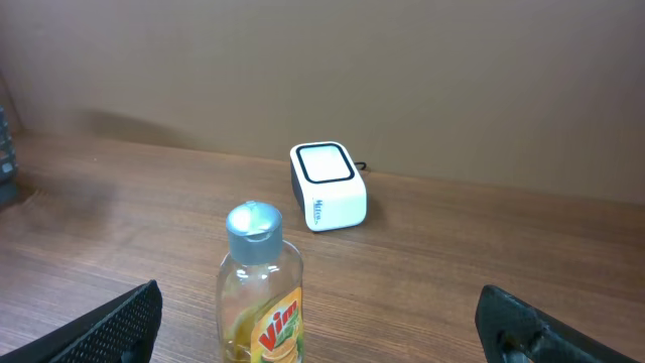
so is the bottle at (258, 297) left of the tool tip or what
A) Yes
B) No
A
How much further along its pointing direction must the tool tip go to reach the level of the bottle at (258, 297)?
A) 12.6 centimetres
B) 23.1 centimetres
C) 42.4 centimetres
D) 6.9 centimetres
D
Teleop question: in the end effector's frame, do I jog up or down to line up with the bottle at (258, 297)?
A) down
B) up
A
